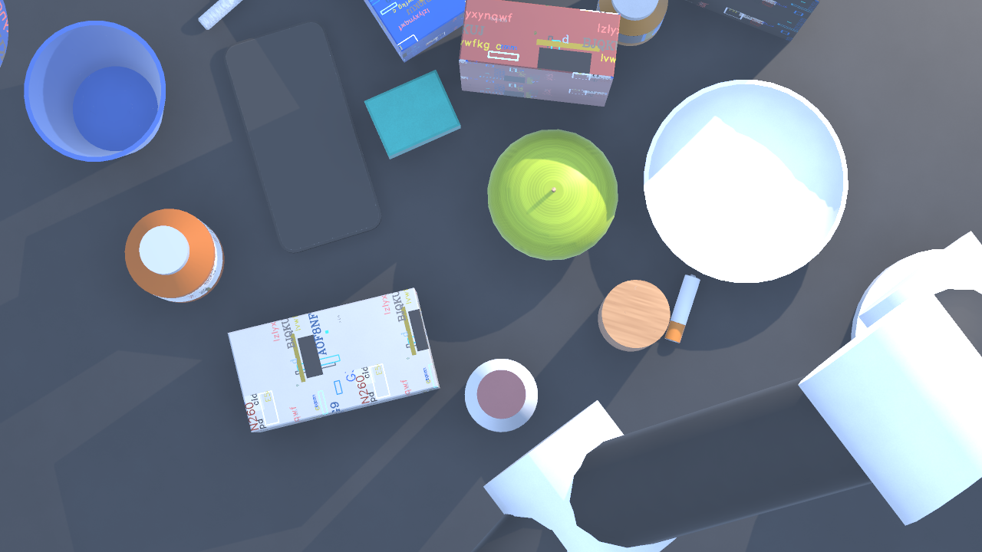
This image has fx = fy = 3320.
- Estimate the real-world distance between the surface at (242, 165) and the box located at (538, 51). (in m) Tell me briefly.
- They're about 0.27 metres apart.
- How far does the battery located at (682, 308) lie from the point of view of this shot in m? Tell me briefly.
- Looks like 2.16 metres.
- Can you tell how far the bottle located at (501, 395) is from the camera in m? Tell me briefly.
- Estimated at 2.03 metres.
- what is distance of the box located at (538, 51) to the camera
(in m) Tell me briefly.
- About 2.00 metres.
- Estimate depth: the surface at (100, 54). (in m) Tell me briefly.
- Looks like 2.14 metres.
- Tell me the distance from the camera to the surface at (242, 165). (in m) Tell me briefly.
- The camera is 2.18 metres from the surface at (242, 165).
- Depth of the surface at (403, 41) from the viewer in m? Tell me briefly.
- The camera is 2.12 metres from the surface at (403, 41).
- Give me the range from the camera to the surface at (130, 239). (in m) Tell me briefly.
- Close to 2.09 metres.
